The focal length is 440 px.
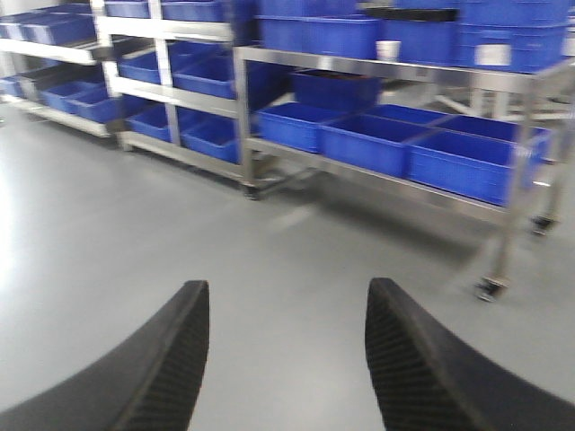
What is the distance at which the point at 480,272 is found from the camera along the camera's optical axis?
1967mm

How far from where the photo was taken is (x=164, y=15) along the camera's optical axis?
2.59 m

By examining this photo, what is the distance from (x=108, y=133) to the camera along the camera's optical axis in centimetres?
335.9

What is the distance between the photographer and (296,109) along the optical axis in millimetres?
2550

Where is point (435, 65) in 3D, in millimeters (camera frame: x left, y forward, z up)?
(-574, 1727, 526)

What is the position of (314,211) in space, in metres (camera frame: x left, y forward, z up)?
(-0.155, 2.518, -0.056)

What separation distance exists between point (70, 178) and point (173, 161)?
2.240 feet

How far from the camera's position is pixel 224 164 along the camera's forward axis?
8.961ft

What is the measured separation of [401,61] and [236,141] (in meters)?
1.15

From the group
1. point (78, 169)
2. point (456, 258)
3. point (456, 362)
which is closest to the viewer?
point (456, 362)

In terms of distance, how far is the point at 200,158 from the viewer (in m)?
2.85

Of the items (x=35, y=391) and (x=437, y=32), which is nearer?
(x=35, y=391)

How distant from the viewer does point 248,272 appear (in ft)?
6.46

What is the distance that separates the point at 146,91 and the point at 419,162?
193.4 centimetres

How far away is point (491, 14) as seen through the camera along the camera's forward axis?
5.193 feet

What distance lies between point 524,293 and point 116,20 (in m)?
2.80

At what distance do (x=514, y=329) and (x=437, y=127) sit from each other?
101.7 centimetres

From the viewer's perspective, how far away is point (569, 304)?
1.77 m

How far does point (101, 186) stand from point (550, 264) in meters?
2.54

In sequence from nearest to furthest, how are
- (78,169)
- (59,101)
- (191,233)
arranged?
1. (191,233)
2. (78,169)
3. (59,101)

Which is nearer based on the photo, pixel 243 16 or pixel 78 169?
pixel 243 16

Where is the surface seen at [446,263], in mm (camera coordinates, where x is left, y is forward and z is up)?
(-731, 2035, -283)

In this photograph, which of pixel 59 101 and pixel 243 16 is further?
pixel 59 101
